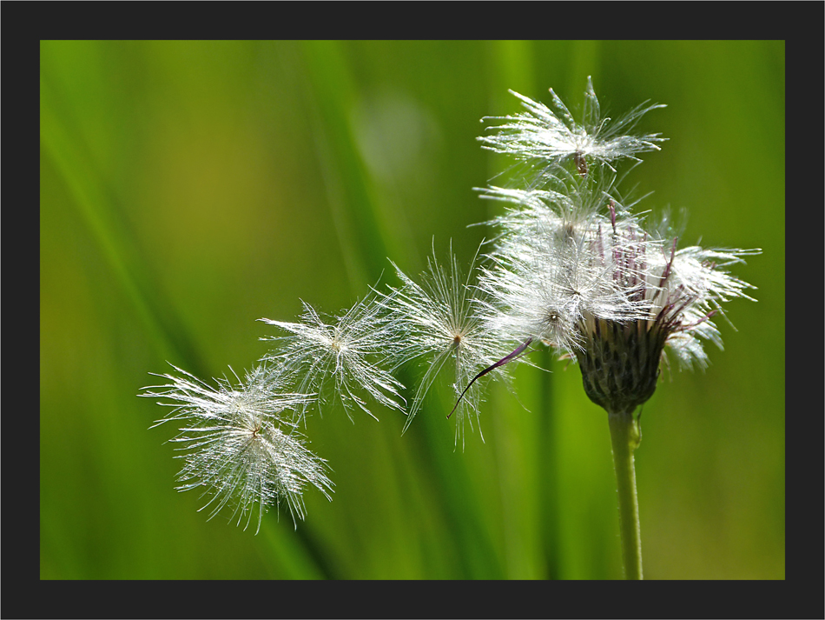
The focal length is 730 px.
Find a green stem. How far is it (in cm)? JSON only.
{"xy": [627, 489], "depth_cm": 9.7}
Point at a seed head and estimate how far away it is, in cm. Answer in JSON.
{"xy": [597, 259], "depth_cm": 10.2}
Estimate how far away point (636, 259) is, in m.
0.10
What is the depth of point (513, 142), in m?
0.11
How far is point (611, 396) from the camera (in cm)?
9.9
